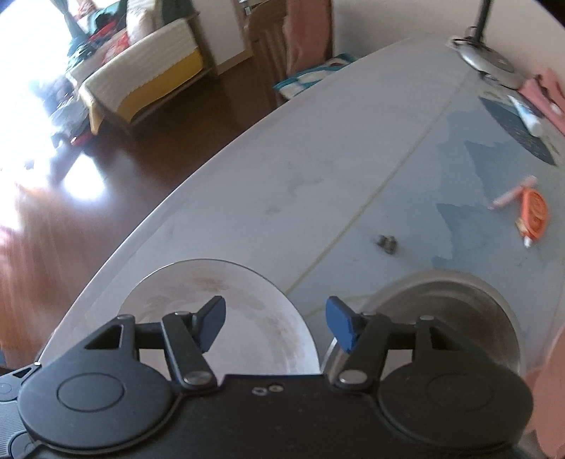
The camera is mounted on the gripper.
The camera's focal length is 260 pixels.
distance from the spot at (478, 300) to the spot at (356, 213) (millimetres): 151
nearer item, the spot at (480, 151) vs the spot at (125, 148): spot at (480, 151)
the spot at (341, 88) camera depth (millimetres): 353
